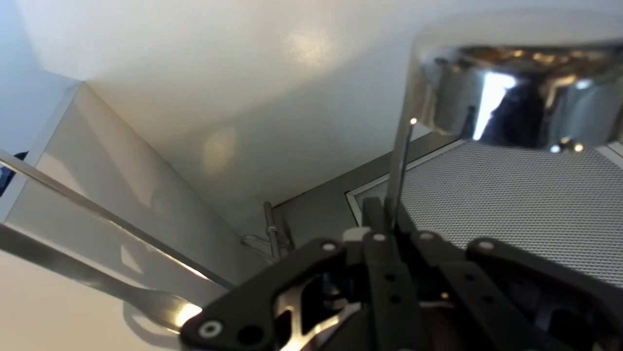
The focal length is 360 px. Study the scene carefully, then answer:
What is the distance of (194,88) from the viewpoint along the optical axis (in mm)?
360

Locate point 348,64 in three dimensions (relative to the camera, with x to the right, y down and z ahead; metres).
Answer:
(0.036, -0.119, 0.377)

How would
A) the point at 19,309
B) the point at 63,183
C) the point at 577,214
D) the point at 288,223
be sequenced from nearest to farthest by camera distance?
the point at 19,309 → the point at 63,183 → the point at 577,214 → the point at 288,223

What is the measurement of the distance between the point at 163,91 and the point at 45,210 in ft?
0.536

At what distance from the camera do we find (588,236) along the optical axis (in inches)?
12.54

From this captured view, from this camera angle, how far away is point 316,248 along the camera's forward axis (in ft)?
0.386

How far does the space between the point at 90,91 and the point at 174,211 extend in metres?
0.139

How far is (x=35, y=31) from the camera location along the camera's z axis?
0.987 feet

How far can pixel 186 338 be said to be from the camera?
8.0 centimetres

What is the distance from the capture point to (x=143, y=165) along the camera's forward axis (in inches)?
14.37

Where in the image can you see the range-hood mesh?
(511, 209)

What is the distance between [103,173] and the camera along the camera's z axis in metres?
0.304

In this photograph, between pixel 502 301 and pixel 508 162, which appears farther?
pixel 508 162

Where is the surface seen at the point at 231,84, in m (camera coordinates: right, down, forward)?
(-0.084, -0.095, 0.365)

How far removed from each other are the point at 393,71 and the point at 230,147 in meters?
0.203

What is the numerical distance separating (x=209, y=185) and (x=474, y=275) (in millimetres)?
387

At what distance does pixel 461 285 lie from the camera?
3.65 inches

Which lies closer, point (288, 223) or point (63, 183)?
point (63, 183)
